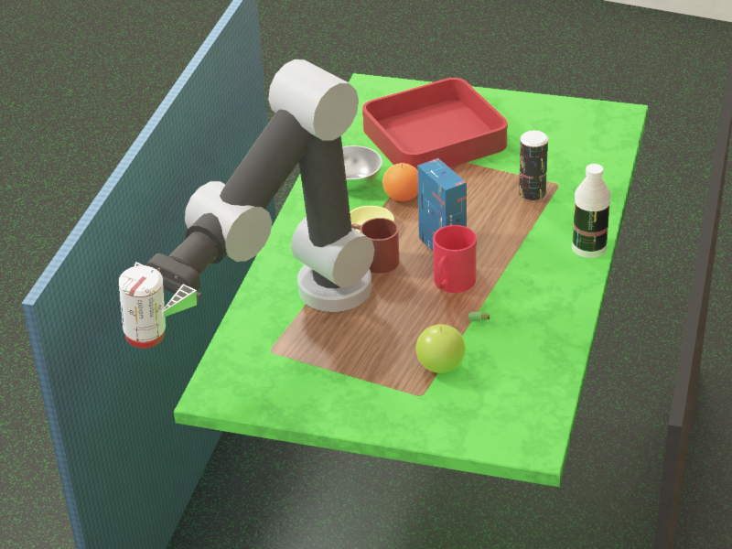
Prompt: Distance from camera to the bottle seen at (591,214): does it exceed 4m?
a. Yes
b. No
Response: b

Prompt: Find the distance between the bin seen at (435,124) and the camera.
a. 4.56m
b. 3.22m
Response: b

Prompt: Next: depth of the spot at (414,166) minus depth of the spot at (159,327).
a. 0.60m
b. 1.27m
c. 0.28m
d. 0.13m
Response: a

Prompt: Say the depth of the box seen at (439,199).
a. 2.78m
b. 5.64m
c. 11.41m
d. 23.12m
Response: a

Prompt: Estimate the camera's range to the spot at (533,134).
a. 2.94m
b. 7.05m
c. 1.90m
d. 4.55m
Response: a

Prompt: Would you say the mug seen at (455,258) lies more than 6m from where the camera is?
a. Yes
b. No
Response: b

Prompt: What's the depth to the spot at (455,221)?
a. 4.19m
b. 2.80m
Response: b

